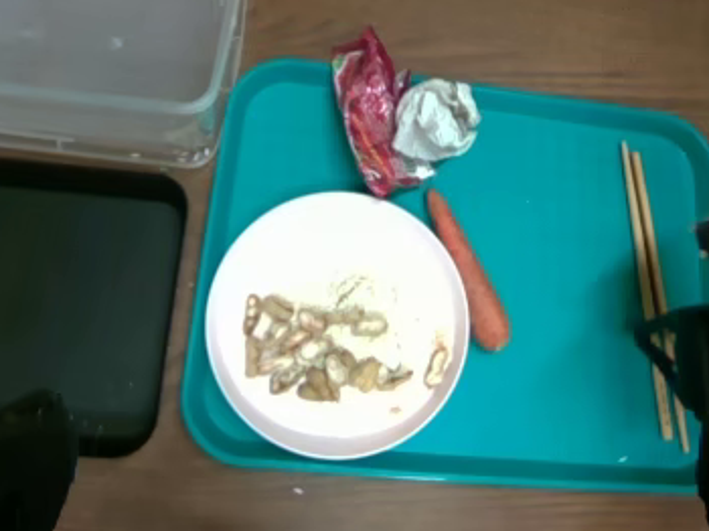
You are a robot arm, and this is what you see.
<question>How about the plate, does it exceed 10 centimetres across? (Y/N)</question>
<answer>Y.</answer>
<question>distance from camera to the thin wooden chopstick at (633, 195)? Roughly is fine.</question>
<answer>Roughly 55 centimetres.</answer>
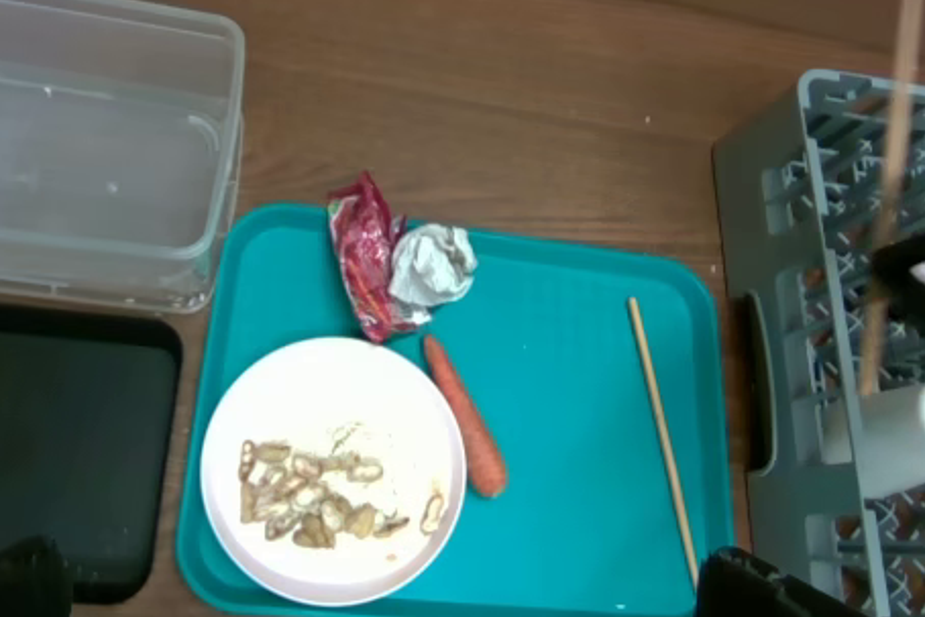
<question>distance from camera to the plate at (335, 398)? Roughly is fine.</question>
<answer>Roughly 49 centimetres.</answer>
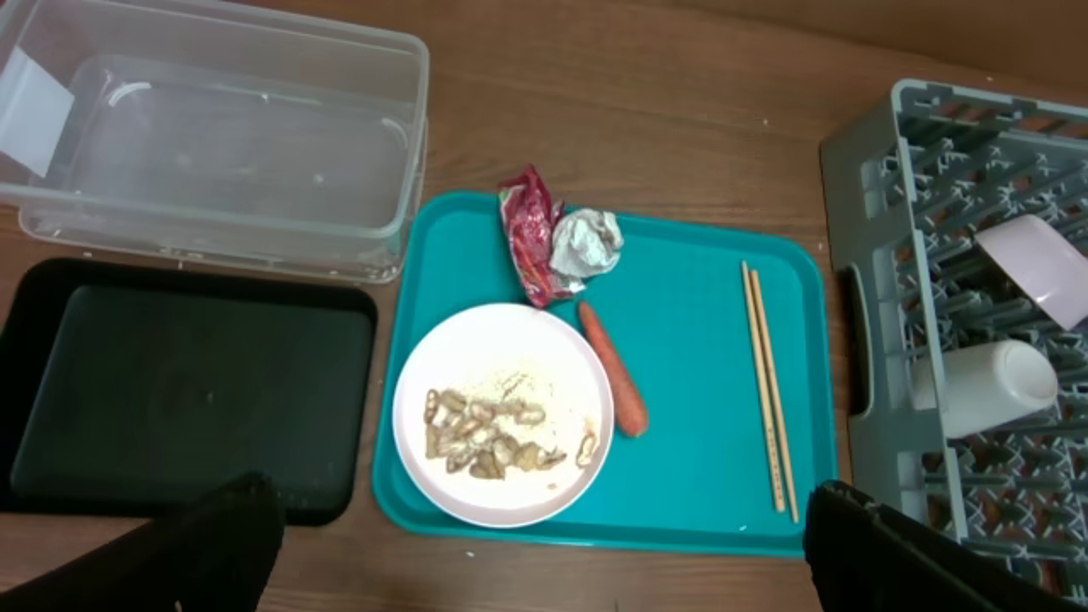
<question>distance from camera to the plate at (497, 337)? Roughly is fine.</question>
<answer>Roughly 49 centimetres.</answer>
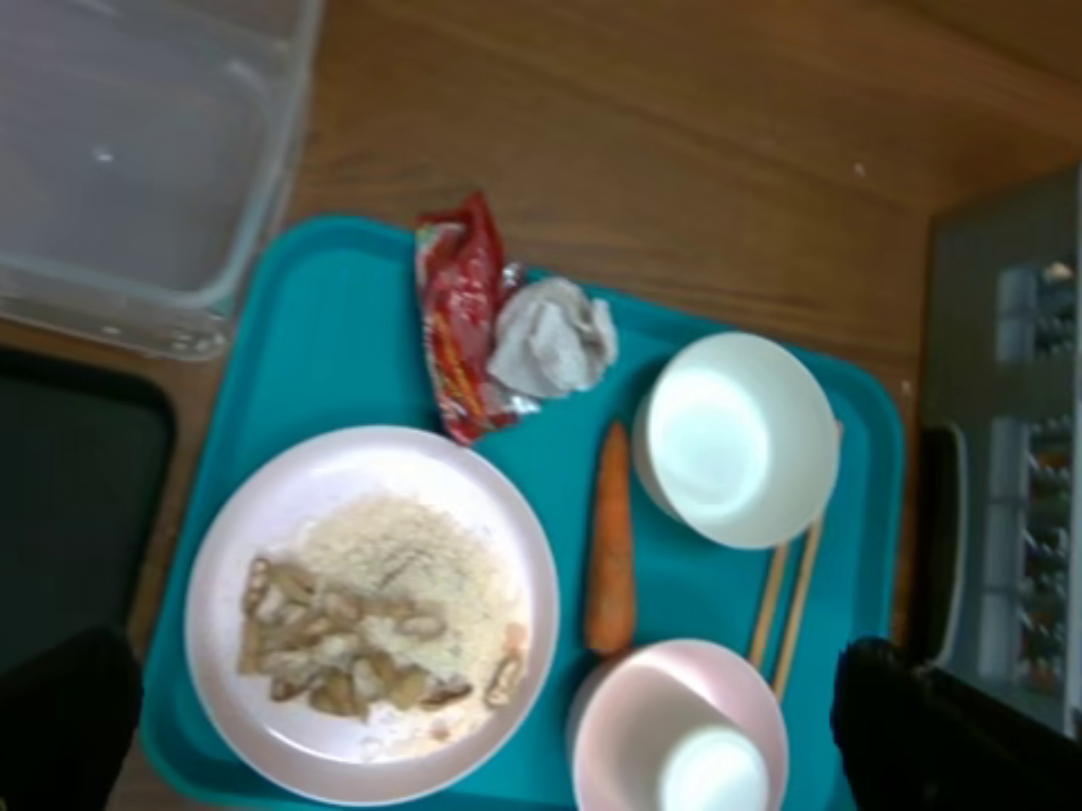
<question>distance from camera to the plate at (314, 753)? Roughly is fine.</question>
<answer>Roughly 36 centimetres.</answer>
